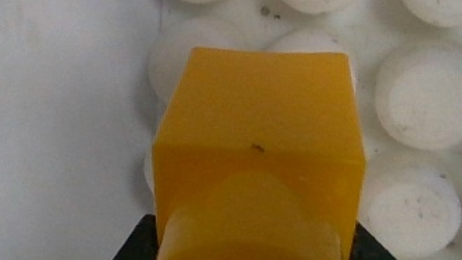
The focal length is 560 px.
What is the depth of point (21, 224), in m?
0.23
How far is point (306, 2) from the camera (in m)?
0.14
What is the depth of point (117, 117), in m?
0.20
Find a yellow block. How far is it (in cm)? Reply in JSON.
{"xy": [257, 146], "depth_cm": 8.2}
